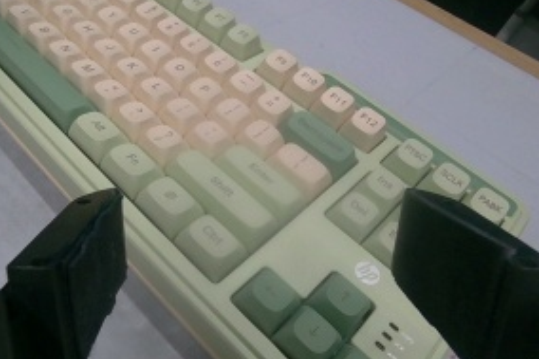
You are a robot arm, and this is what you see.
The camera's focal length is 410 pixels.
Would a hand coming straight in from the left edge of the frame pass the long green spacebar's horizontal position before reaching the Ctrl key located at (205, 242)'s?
Yes.
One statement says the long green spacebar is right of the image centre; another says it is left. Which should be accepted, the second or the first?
The second.
